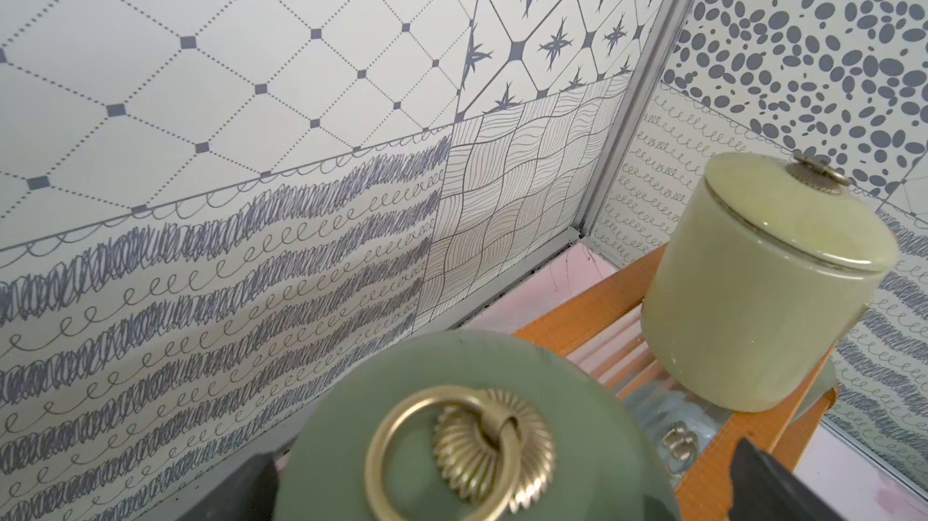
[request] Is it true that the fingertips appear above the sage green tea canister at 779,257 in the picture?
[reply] No.
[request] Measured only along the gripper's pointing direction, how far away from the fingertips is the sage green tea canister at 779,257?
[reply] 8.5 centimeters.
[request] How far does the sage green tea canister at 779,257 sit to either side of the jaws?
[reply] Right: 10.0 centimeters.
